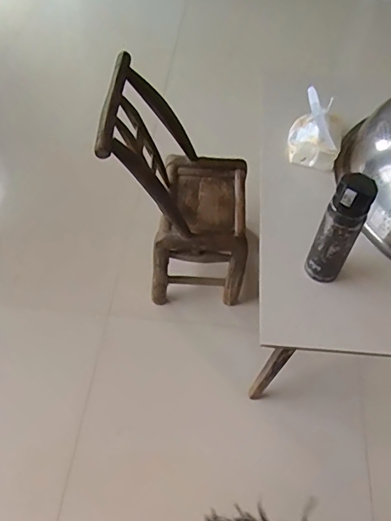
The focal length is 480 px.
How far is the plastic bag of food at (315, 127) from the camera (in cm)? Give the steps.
Endpoints: (332, 97), (304, 167)
Actual size ~ 16.4 cm
Size in the image = sqrt((332 - 304)**2 + (167 - 97)**2) = 75 px
Depth = focal length * actual size / size in the image = 480 * 16.4 / 75 = 105.0 cm
